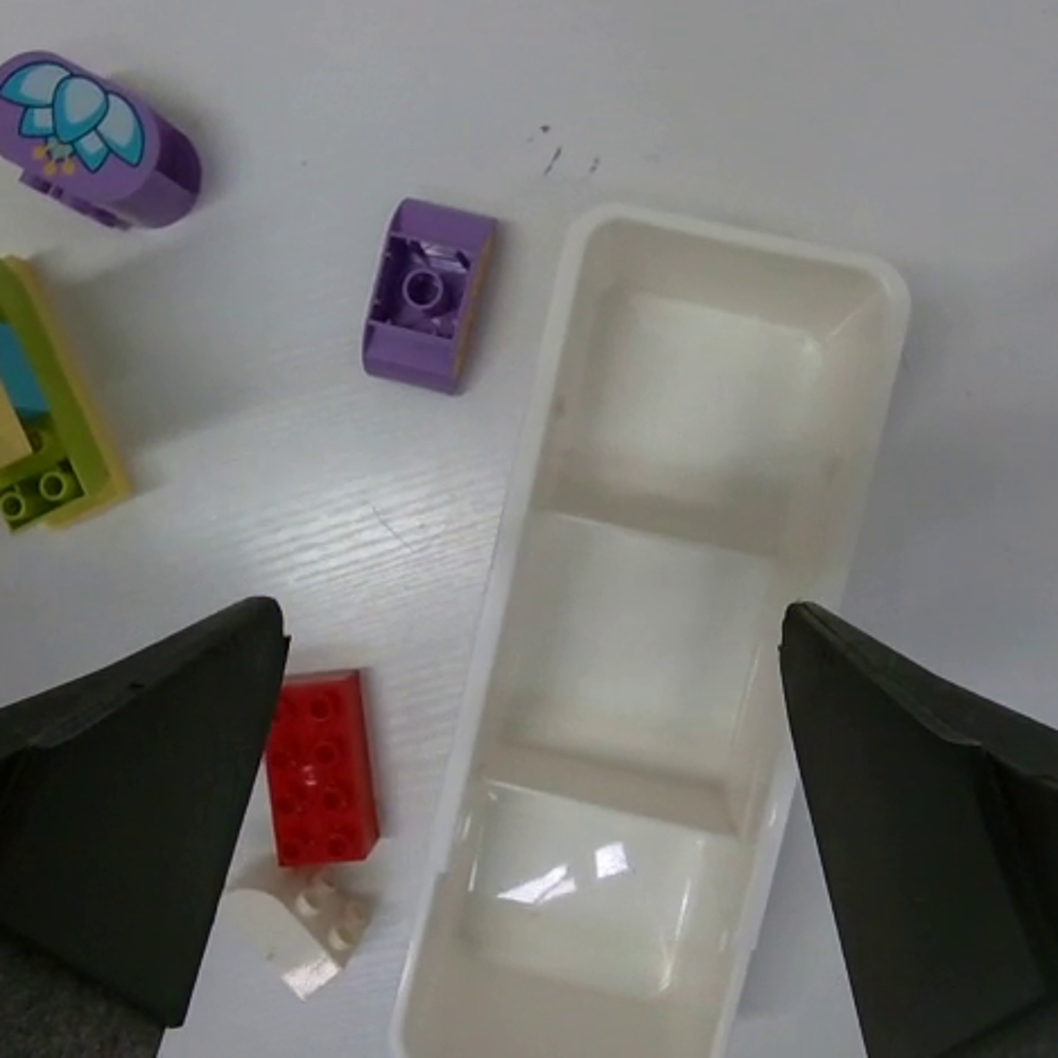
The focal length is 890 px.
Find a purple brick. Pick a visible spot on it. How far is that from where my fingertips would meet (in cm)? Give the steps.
Where the fingertips would meet: at (527, 623), depth ≈ 14.9 cm
Purple brick: at (439, 245), depth ≈ 29.2 cm
Forward = object depth − fingertip depth = 29.2 − 14.9 = 14.3 cm
Right of the fingertips ≈ -3.5 cm
Down from the fingertips ≈ -10.6 cm
Straight-line distance = √(forward² + right² + down²) = √(14.3² + (-3.5)² + (-10.6)²) = 18.1 cm
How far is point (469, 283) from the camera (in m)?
0.292
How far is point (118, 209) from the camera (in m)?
0.296
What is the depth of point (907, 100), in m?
0.302
